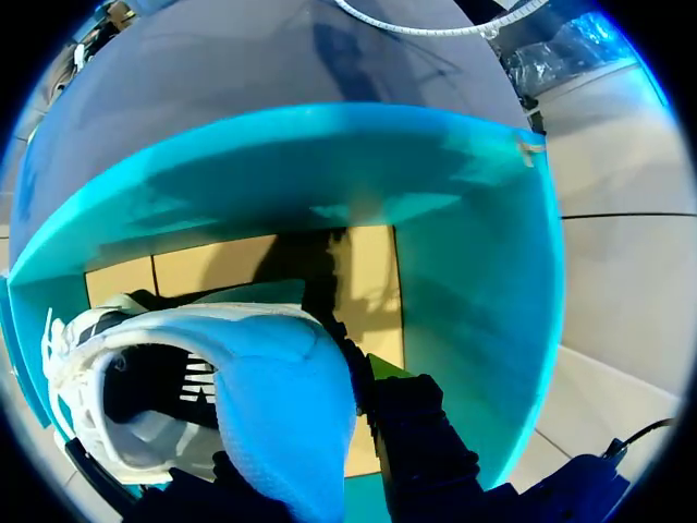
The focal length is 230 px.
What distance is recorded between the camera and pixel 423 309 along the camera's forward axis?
5.50 inches

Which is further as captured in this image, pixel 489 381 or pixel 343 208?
pixel 343 208

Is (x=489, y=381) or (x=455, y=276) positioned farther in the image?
(x=455, y=276)

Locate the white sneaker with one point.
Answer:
[97,360]

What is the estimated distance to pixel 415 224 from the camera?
13.7 cm

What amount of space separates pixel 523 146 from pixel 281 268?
0.533ft

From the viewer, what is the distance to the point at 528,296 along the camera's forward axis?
0.177 feet

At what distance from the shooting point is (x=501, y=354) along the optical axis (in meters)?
0.07

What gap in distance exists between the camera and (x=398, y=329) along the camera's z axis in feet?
0.60

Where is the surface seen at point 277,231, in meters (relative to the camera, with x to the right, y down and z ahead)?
(-0.047, -0.024, 0.151)

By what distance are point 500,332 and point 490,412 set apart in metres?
0.04

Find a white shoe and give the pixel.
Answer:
(279,380)

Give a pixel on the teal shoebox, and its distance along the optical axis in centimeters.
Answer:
[469,282], 8.7 centimeters

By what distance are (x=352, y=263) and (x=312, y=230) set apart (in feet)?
0.13

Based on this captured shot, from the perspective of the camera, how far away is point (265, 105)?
0.16 metres

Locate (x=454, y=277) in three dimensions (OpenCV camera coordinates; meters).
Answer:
(0.051, 0.005, 0.100)

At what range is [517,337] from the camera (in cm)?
5.9

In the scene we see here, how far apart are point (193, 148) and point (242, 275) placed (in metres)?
0.14

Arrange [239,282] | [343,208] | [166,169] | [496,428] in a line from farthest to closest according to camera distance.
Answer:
1. [239,282]
2. [343,208]
3. [496,428]
4. [166,169]

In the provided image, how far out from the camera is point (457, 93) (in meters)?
0.18
